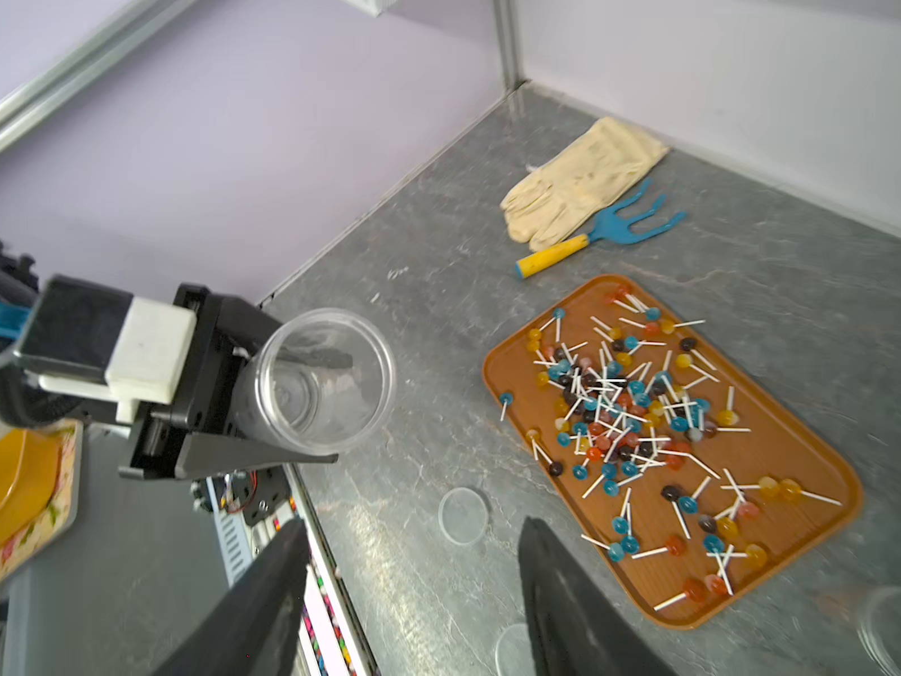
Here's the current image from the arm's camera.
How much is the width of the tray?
8.8 inches
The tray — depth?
13.7 inches
